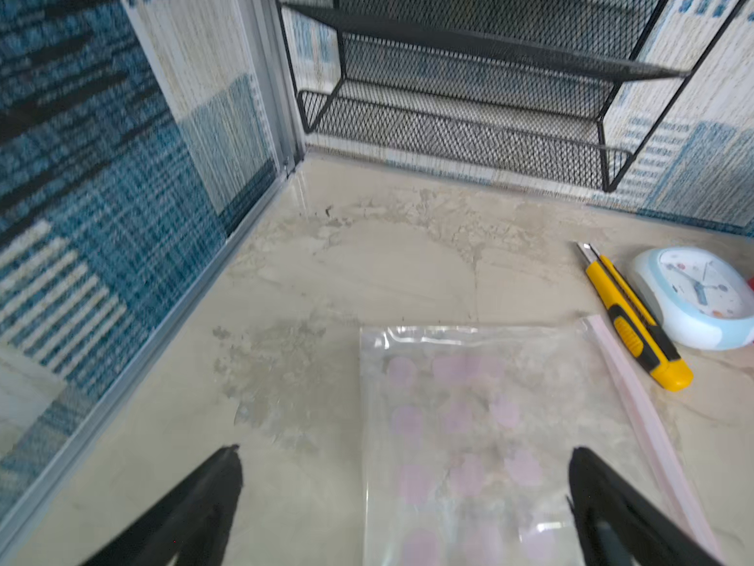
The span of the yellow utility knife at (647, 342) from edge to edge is 33 mm.
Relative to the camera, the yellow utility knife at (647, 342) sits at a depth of 287 mm.
